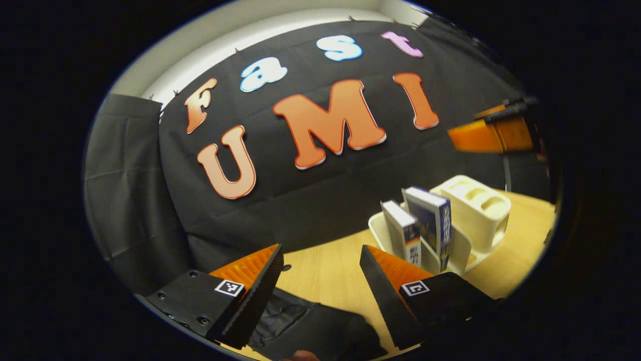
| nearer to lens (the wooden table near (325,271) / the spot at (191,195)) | The wooden table near (325,271). |
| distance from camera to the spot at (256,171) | 25.1 inches. |
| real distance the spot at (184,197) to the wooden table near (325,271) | 33.8 inches. |
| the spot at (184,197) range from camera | 26.5 inches. |
